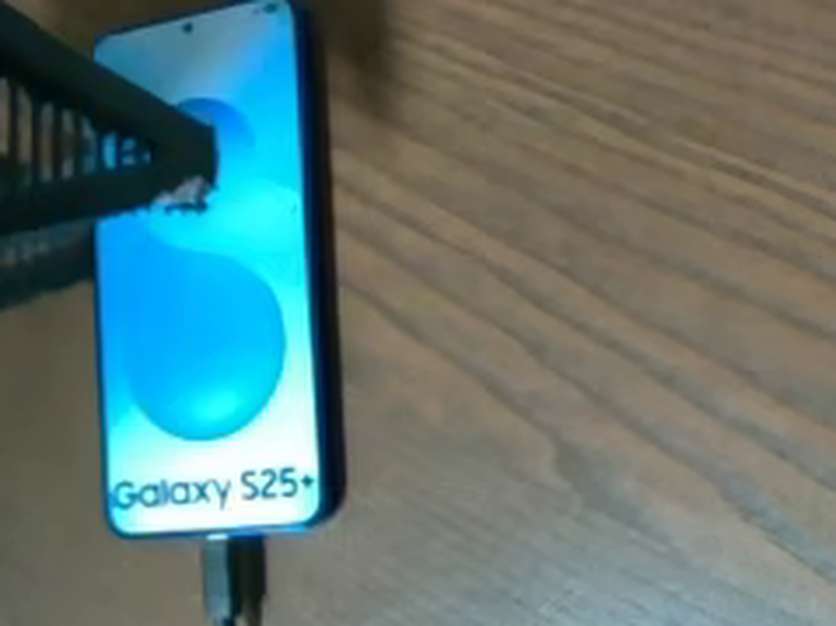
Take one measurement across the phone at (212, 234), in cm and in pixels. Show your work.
True span ~ 15.6 cm
Opposite edges: (201, 15), (228, 532)
Span in the image = sqrt((228 - 201)**2 + (532 - 15)**2) = 518 px
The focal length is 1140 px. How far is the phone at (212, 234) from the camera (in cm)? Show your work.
Depth = focal length * true span / span in the image = 1140 * 15.6 / 518 = 34.3 cm
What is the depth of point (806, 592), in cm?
26.1
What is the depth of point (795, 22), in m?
0.266
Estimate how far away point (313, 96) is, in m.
0.329
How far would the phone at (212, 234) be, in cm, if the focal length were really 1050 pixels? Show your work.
Depth = focal length * true span / span in the image = 1050 * 15.6 / 518 = 31.6 cm
